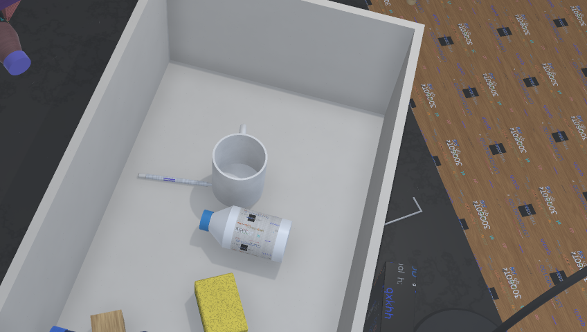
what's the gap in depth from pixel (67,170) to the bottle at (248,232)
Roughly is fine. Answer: 16 cm
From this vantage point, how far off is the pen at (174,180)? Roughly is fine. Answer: 117 cm
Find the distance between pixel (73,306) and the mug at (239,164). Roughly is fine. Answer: 33 cm
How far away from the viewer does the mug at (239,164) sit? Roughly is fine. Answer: 120 cm
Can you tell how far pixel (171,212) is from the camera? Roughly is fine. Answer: 115 cm
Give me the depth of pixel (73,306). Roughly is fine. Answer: 106 cm
